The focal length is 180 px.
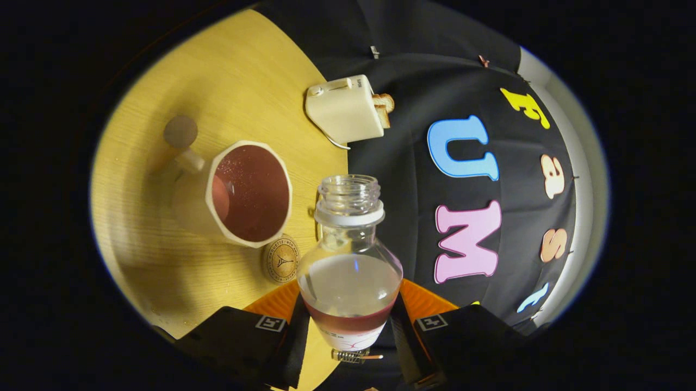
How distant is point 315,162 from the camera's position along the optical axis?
41.3 centimetres

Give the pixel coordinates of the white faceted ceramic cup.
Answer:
(239, 195)

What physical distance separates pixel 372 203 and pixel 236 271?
7.43 inches

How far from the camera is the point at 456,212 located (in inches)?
22.51

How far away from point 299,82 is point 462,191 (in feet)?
2.211

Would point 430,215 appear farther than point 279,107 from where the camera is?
Yes

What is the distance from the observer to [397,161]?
63.6 cm

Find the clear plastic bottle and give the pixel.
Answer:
(349, 255)

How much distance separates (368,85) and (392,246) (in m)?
0.596

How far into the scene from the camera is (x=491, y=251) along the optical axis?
520 millimetres

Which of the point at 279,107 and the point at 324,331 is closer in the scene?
the point at 324,331

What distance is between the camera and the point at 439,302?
8.5 centimetres

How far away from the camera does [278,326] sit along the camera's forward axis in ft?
0.201

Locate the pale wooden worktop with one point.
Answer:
(163, 260)

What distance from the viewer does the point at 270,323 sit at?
0.062 metres

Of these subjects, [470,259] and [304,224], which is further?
[470,259]

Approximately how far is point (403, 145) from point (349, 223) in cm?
64.0

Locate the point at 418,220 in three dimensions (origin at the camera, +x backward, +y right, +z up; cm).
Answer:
(-60.7, 23.8, -7.2)

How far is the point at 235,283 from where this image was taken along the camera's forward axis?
15.4 centimetres

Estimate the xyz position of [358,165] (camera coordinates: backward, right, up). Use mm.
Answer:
(-674, 21, 165)
